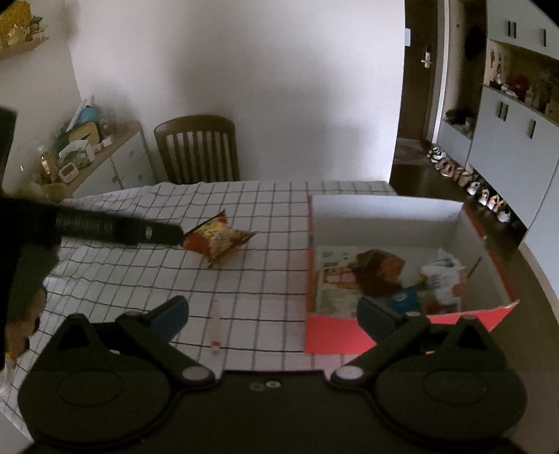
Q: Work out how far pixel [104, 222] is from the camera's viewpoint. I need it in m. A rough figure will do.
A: Around 0.13 meters
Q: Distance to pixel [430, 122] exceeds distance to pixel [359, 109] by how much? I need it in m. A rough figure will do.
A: Around 1.32 meters
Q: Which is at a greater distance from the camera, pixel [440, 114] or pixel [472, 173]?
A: Pixel [440, 114]
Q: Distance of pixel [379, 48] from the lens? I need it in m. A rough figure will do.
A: Around 0.85 meters
